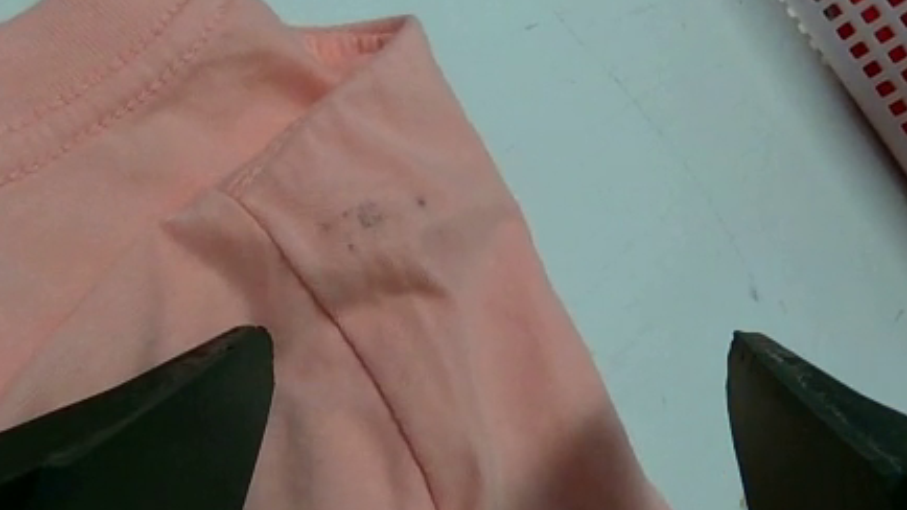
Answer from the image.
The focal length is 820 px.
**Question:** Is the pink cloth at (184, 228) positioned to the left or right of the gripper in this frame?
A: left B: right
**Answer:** A

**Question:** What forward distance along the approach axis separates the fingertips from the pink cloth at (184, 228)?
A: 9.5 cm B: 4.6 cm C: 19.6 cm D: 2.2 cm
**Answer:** D

